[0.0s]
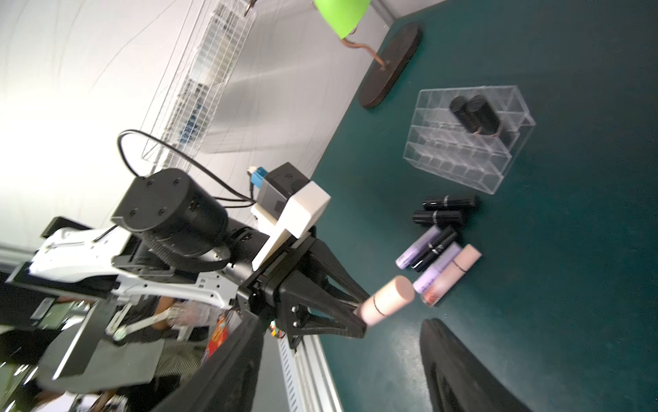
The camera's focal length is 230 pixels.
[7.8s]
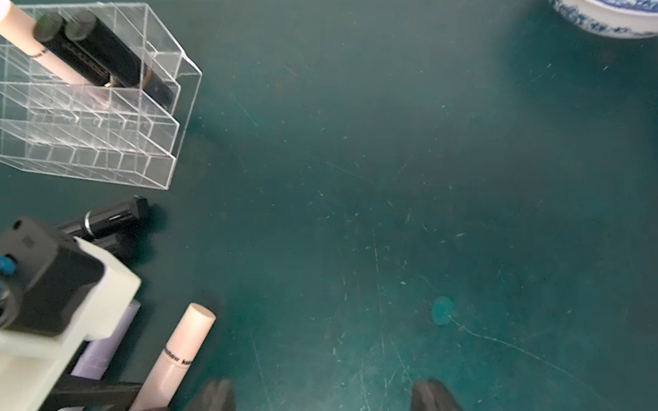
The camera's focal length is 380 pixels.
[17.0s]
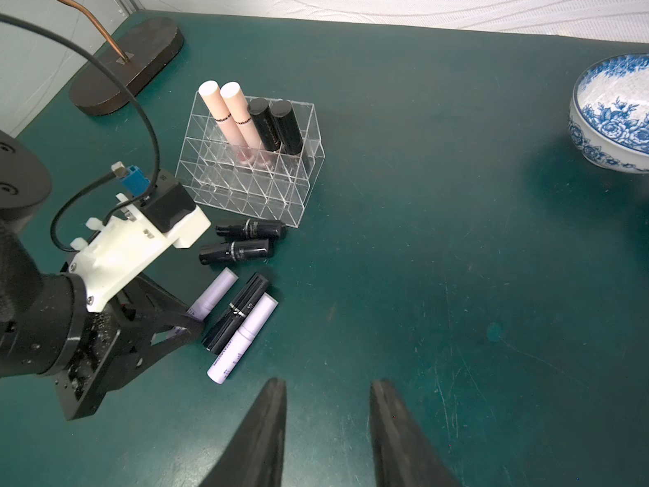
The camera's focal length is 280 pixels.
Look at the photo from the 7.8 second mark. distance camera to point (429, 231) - 9.7 in.
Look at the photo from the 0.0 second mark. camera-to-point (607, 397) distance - 7.1 in.
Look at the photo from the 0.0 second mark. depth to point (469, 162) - 13.5 in.
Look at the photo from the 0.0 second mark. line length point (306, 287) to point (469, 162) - 11.5 in.
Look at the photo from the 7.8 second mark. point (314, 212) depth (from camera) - 10.4 in.
